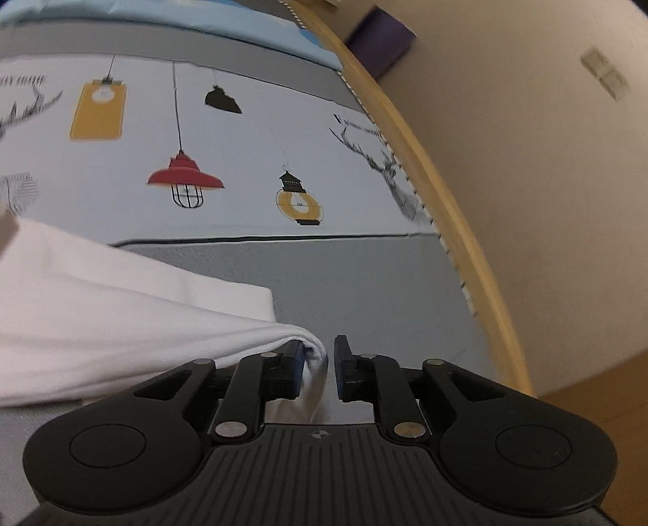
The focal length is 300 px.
Q: Distance of the spot at (316, 50) from the lens? Write numbers in words.
A: fifty-four centimetres
Q: Judging from the image, how far is the wooden bed rail at (445, 202) from the spot at (264, 111)? Write numbers in words.
A: thirty-one centimetres
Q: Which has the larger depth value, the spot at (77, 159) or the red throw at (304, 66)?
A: red throw not visible
Q: How far is the spot at (527, 226) from me, looking through this camera? Write numbers in words.
A: sixty-six centimetres
